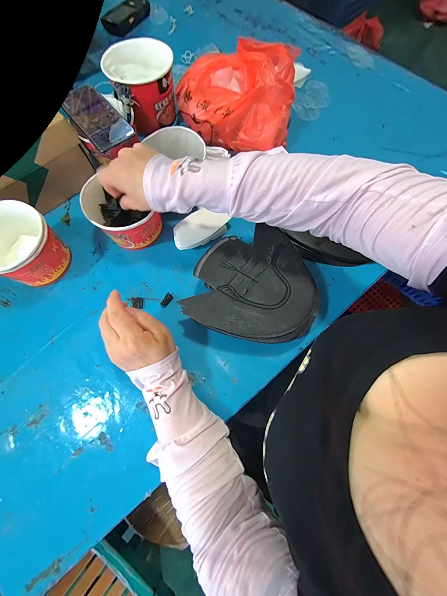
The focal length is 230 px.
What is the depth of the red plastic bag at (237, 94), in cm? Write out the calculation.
Edges: (175, 94), (294, 94)
True size ~ 23.8 cm
Apparent size = 294 - 175 = 119 px
Distance from the camera = focal length * true size / apparent size = 230 * 23.8 / 119 = 46.0 cm
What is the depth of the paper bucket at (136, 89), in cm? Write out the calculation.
Edges: (139, 37), (139, 134)
True size ~ 20.4 cm
Apparent size = 134 - 37 = 97 px
Distance from the camera = focal length * true size / apparent size = 230 * 20.4 / 97 = 48.4 cm
